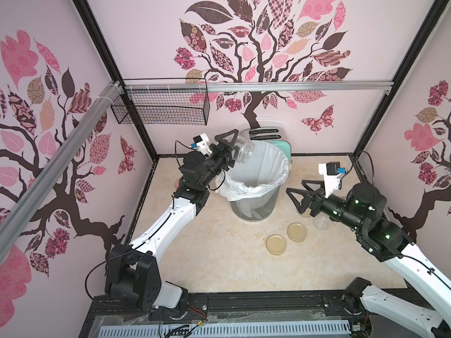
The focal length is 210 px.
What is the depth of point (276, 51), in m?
0.855
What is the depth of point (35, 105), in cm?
56.7
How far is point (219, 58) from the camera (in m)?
0.870
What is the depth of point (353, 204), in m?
0.483
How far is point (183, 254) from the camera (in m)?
0.882
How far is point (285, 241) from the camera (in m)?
0.902
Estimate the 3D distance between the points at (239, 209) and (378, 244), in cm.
55.0
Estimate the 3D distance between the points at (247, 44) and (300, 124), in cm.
48.5
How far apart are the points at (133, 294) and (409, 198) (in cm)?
96.1
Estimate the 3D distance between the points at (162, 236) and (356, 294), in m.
0.590
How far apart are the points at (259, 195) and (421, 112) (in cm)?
70.7
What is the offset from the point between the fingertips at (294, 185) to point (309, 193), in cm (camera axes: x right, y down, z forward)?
1.7, 1.6, -10.0
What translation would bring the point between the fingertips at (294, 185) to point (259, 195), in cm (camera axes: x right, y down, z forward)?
-10.0, 3.9, 11.8
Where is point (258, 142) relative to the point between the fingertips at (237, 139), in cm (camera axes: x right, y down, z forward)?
8.2, -1.7, 17.1
